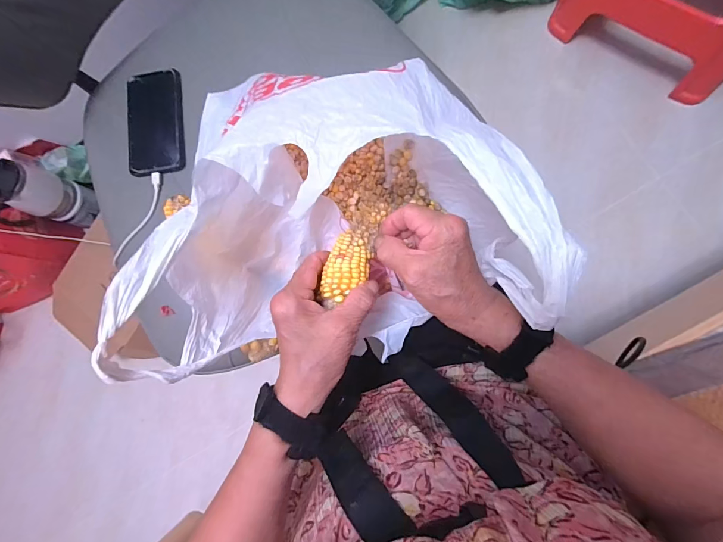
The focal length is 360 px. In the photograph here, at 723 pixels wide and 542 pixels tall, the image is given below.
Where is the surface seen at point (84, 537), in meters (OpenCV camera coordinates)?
(-0.742, 0.714, 0.961)

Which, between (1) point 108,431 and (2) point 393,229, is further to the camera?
(1) point 108,431

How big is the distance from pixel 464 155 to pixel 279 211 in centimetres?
21.3

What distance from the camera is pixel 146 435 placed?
35.28 inches

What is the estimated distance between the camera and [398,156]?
1.200 feet

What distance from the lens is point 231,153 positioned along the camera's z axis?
21.8 cm

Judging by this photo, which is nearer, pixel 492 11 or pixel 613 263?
pixel 613 263

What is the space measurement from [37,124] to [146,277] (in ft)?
3.105

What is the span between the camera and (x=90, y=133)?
0.493 meters

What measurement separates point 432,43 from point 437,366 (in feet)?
2.641

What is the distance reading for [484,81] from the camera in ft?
2.779

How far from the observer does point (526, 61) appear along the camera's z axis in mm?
825

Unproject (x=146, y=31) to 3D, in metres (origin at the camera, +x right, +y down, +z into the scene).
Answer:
(-0.292, -0.326, 0.488)

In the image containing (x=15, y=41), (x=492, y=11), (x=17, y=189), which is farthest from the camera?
(x=492, y=11)

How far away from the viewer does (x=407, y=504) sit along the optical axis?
9.53 inches

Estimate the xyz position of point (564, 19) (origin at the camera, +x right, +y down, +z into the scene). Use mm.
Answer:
(440, -544, 775)

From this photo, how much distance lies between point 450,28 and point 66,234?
1073 mm

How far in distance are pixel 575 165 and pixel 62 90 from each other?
36.41 inches

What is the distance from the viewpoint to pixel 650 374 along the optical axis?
1.417ft

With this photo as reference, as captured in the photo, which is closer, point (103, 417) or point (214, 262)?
point (214, 262)

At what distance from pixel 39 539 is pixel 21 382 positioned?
44.3 centimetres

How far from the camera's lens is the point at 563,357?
25.3cm

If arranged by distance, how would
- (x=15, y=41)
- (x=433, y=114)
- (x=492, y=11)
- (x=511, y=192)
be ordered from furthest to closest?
(x=492, y=11) → (x=15, y=41) → (x=433, y=114) → (x=511, y=192)
